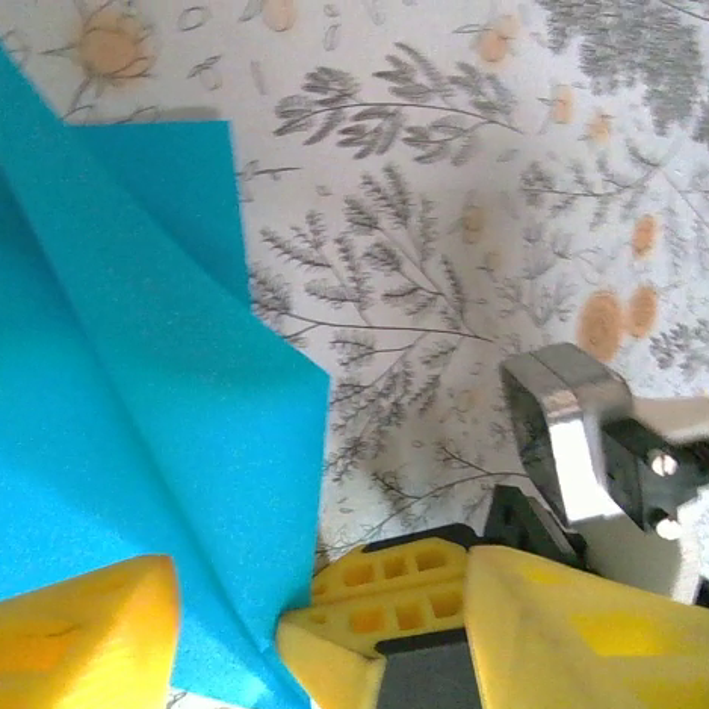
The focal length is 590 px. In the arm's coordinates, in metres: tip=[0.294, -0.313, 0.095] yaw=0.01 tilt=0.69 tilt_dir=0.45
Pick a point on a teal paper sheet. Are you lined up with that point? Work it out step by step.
Teal paper sheet: at (74, 401)
Where the gripper would land if lowered straight down: (156, 463)
Error right in the picture ≈ -0.016 m
Error up in the picture ≈ 0.017 m
Picture right, in the arm's axes = (cos(yaw), sin(yaw)) = (cos(0.01), sin(0.01)) = (1.000, 0.010)
Picture up, in the arm's axes = (-sin(yaw), cos(yaw)) = (-0.010, 1.000)
Move = error right · picture right + error up · picture up = -0.016 · (1.000, 0.010) + 0.017 · (-0.010, 1.000) = (-0.016, 0.017) m
Goal = tip + move = (0.294, -0.313) + (-0.016, 0.017) = (0.278, -0.296) m
Length of the move = √((-0.016)² + 0.017²) = 0.023 m
Lined up (within 0.02 m)? 0.023 ≥ 0.02, so no
